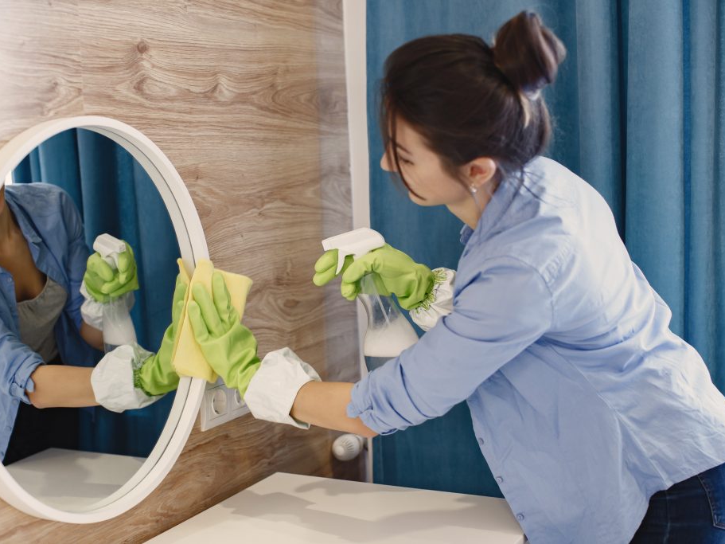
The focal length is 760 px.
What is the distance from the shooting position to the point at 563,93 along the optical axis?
1475 millimetres

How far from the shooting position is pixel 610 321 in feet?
3.41

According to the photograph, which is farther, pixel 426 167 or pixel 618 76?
pixel 618 76

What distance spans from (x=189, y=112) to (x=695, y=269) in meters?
0.93

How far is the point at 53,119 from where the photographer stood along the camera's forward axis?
1.03m

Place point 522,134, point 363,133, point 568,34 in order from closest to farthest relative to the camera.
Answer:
1. point 522,134
2. point 568,34
3. point 363,133

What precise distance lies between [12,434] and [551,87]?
1.11 metres

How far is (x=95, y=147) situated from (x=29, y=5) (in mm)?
202

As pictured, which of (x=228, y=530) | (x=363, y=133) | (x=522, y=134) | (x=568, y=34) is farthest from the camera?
(x=363, y=133)

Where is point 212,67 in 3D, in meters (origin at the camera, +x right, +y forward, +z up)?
(-0.26, 1.32, 0.36)

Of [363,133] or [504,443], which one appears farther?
[363,133]

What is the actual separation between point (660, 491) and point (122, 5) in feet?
3.49

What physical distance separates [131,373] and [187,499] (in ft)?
0.93

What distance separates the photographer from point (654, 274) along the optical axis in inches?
54.6

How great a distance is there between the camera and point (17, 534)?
1002mm

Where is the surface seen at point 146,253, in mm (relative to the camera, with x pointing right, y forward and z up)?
(-342, 1201, 29)

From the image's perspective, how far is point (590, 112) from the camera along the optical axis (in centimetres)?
142

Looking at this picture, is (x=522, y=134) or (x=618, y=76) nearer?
(x=522, y=134)

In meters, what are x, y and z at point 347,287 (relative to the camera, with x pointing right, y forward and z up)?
(-0.02, 1.20, -0.03)

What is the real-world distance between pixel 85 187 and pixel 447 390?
583mm

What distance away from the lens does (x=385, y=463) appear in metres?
1.74

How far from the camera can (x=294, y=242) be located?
1568mm

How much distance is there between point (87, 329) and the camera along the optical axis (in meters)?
1.09
